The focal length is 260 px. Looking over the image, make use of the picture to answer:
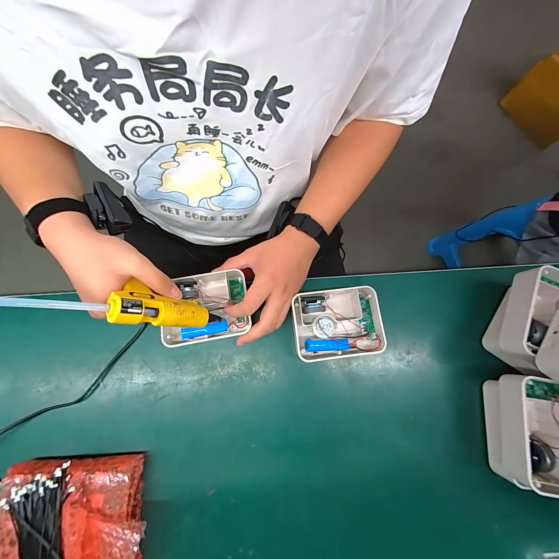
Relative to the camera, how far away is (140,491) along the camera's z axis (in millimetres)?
352

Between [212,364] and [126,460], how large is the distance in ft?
0.523

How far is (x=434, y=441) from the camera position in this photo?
0.384 m

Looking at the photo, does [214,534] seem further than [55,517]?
Yes

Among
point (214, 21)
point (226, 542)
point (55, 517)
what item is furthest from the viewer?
point (226, 542)

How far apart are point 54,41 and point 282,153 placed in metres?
0.218

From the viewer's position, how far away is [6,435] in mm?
364

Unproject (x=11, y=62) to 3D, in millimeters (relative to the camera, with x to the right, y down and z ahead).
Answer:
(-225, -181, 215)

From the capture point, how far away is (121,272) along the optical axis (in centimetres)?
29.3

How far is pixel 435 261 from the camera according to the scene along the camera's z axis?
1.141 meters

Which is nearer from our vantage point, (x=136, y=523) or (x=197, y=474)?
(x=136, y=523)

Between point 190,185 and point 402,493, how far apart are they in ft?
1.750

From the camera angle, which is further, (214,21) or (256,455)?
(256,455)

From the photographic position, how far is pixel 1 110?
282 millimetres

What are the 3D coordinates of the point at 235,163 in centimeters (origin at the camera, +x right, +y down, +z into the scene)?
(-5.6, -14.8, 32.8)

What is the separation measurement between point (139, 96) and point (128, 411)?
40.1 centimetres

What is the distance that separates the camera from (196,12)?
0.187m

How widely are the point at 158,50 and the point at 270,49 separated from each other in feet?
0.291

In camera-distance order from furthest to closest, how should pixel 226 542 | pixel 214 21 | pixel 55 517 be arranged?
pixel 226 542
pixel 55 517
pixel 214 21

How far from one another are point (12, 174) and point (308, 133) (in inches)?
14.46

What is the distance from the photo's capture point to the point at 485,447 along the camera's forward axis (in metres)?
0.377

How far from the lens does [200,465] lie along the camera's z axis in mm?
366

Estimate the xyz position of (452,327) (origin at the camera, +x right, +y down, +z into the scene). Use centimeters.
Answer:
(28.5, 7.8, 42.4)
